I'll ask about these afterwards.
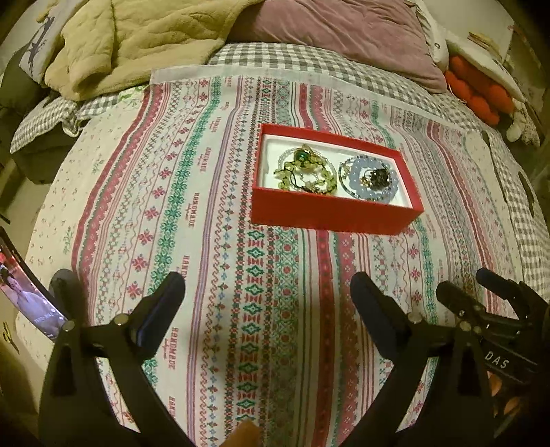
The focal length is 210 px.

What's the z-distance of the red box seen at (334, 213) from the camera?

The camera is separated from the red box seen at (334, 213) by 7.5 inches.

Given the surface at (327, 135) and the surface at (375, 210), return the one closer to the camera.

Of the surface at (375, 210) and the surface at (327, 135), the one nearer the lens is the surface at (375, 210).

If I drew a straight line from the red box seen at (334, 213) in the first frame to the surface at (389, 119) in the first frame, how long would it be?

The 3D distance between the red box seen at (334, 213) in the first frame and the surface at (389, 119) in the first frame comes to 12.6 inches.

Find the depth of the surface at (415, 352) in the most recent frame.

The distance between the lens and the surface at (415, 352) in the most recent frame is 1.9 inches.

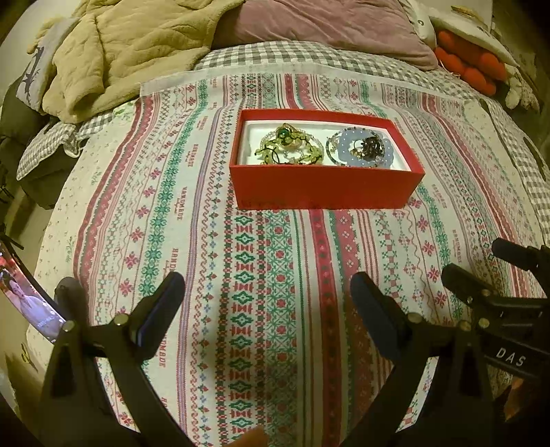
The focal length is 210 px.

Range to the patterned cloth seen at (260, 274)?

The depth of the patterned cloth seen at (260, 274) is 6.7 inches.

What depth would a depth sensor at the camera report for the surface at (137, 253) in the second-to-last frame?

The camera is separated from the surface at (137, 253) in the second-to-last frame by 7.4 inches.

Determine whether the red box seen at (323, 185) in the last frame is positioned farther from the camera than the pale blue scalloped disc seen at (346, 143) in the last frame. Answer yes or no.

no

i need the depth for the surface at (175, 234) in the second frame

From the look of it, the surface at (175, 234) in the second frame is 7.7 inches from the camera.

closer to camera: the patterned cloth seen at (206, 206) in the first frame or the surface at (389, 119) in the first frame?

Of the patterned cloth seen at (206, 206) in the first frame and the surface at (389, 119) in the first frame, nearest the camera position is the patterned cloth seen at (206, 206) in the first frame.

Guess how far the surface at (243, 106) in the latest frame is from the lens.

From where the picture was taken, the surface at (243, 106) in the latest frame is about 11.9 inches away.

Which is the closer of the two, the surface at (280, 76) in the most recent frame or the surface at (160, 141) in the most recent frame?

Of the surface at (280, 76) in the most recent frame and the surface at (160, 141) in the most recent frame, the one in front from the camera's view is the surface at (160, 141) in the most recent frame.

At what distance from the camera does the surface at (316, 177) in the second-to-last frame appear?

The camera sees the surface at (316, 177) in the second-to-last frame at a depth of 8.2 inches.

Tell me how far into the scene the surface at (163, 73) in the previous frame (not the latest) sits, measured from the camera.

The distance from the camera to the surface at (163, 73) in the previous frame (not the latest) is 12.1 inches.

